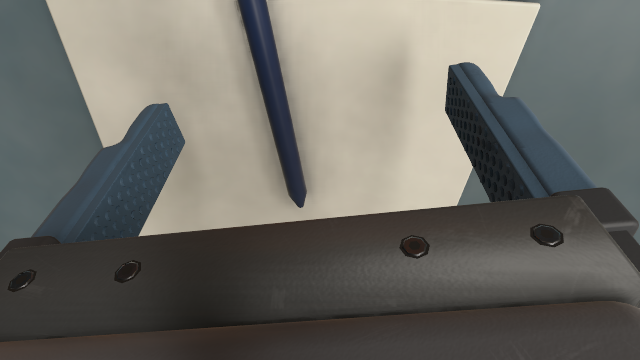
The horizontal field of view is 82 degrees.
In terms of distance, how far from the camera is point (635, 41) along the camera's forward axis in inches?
6.91

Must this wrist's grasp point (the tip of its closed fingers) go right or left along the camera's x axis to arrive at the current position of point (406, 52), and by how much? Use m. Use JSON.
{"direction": "right", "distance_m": 0.047}

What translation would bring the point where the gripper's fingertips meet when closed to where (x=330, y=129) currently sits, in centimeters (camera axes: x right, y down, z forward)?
(1.1, 0.2, 5.4)

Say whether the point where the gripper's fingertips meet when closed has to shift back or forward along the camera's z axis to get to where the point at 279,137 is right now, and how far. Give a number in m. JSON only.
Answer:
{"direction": "forward", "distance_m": 0.044}

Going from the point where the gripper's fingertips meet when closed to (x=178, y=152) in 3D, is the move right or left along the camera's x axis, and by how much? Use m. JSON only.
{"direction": "left", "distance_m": 0.054}

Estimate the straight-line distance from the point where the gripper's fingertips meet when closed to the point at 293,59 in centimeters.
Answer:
4.1

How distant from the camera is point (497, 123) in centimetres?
10.5

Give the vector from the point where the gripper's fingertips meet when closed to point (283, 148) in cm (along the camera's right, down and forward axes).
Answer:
(-1.4, 1.3, 4.8)

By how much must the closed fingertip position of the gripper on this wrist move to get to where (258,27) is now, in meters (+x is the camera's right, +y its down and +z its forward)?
(-0.021, -0.035, 0.008)

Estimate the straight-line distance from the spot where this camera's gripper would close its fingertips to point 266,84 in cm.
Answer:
3.5

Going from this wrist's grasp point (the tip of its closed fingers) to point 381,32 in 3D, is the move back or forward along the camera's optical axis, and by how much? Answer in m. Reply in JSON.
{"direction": "forward", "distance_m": 0.020}

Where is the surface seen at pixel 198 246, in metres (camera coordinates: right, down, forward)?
(-0.022, 0.012, 0.067)

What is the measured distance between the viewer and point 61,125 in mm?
206

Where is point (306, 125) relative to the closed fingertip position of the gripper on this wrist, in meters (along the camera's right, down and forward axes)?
(-0.002, 0.000, 0.053)

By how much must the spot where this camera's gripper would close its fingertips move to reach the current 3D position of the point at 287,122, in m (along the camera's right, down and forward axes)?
(-0.011, 0.000, 0.040)

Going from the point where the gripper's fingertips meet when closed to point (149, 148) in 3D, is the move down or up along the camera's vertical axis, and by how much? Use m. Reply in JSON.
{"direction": "down", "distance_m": 0.019}

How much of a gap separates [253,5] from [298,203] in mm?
116

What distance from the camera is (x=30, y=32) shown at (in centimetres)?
17.3
